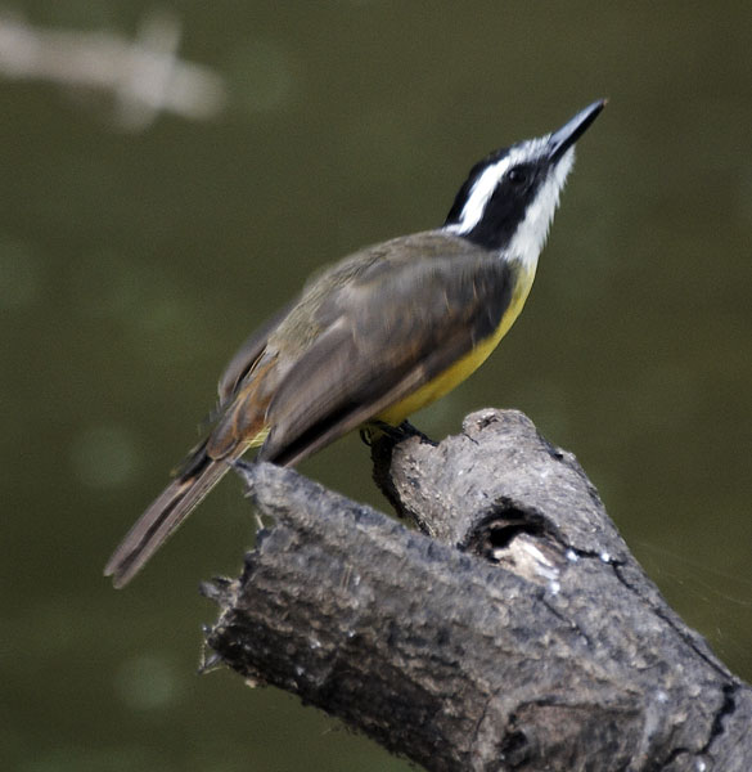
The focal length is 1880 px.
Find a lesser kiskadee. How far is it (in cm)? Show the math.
Location: (378, 332)
Opposite edges: (104, 571), (602, 108)
Size in the image = √((602 - 104)² + (571 - 108)²) = 680 px
True size ≈ 16.7 cm
Distance = focal length · true size / size in the image = 1880 · 16.7 / 680 = 46.2 cm
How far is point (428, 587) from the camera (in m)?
0.34
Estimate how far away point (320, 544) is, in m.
0.34
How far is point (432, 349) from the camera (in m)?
0.46
